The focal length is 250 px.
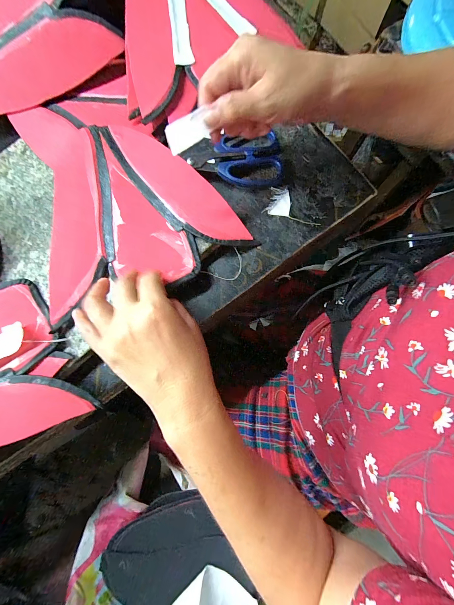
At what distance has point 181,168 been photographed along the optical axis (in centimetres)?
30.0

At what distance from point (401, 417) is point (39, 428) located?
328 millimetres

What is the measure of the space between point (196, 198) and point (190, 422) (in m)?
0.235

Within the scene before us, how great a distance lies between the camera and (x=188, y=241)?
0.924 feet

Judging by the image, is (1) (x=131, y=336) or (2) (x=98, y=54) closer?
(1) (x=131, y=336)

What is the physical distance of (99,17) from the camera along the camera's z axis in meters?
0.306

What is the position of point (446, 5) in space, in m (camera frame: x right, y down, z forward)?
(0.343, -0.464, 0.397)

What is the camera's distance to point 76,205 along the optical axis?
0.961 feet

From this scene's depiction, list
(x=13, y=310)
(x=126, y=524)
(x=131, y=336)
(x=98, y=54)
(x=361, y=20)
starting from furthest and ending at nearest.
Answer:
(x=361, y=20)
(x=126, y=524)
(x=98, y=54)
(x=13, y=310)
(x=131, y=336)

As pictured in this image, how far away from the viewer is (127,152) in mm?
302

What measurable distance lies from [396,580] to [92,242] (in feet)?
1.229

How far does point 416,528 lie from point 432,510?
0.019 metres

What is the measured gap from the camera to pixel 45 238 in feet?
0.973

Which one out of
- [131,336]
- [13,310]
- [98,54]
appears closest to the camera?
[131,336]

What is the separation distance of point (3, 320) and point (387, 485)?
0.382 meters

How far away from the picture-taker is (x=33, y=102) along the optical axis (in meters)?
0.340

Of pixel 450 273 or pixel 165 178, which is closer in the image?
pixel 450 273

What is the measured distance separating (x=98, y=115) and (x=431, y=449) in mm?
484

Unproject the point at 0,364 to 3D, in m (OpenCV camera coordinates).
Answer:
(-0.225, 0.061, 0.253)

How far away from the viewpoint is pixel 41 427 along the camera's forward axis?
0.249 meters

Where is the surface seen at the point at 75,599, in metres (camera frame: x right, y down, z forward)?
(-0.221, 0.433, 0.368)

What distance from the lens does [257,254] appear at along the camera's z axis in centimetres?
29.9

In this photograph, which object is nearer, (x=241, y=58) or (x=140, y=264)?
(x=241, y=58)
